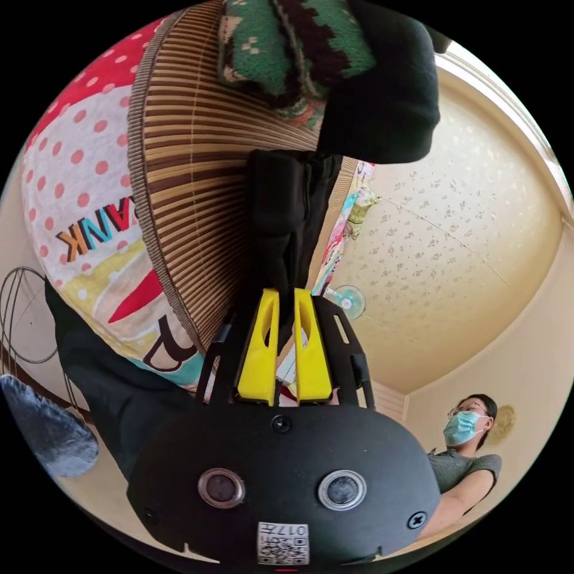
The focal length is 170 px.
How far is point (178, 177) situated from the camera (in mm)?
100

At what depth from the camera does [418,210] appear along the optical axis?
1105 millimetres

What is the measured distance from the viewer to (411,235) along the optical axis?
1.263 metres

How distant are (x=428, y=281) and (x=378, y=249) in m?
0.657

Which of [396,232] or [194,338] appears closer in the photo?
[194,338]

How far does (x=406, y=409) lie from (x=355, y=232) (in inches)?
137.31

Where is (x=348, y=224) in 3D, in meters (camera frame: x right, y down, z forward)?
(0.487, -0.555, 1.255)

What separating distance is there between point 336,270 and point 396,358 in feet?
5.722

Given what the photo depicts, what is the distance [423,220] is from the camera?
1128 mm

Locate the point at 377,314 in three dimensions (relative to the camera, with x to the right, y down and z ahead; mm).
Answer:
(1133, 274, 1974)

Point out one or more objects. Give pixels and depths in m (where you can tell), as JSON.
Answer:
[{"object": "black garment", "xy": [382, 101]}, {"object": "green patterned knit garment", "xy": [287, 54]}, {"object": "face mask", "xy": [461, 427]}, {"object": "bamboo mat", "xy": [191, 197], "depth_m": 0.123}, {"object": "black pants", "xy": [287, 215]}]

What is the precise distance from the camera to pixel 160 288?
0.444 feet

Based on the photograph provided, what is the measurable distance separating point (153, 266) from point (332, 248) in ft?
3.873

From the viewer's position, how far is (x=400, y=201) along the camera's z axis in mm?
1147

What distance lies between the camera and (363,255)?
5.359 ft

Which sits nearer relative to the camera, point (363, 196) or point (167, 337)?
point (167, 337)

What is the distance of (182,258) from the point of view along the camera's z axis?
148 mm

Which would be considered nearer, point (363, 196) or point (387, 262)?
point (363, 196)
